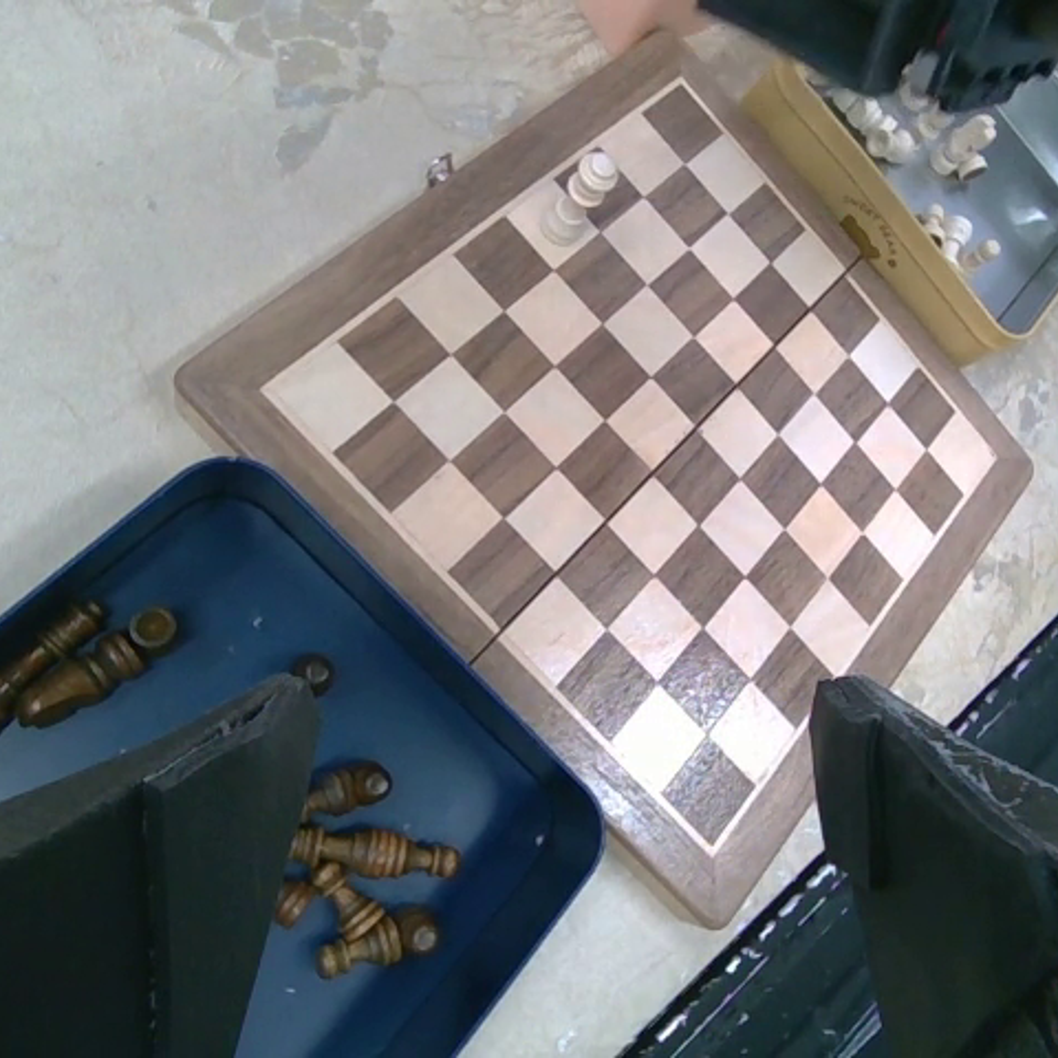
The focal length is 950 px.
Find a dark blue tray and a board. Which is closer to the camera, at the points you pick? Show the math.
Dark blue tray: pixel (223, 552), depth: about 33.4 cm
Board: pixel (633, 435), depth: about 39.1 cm
Compare the depths: 33.4 < 39.1
Closer to the camera: dark blue tray
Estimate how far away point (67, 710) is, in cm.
29.8
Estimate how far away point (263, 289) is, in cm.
36.4
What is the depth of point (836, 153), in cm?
44.2
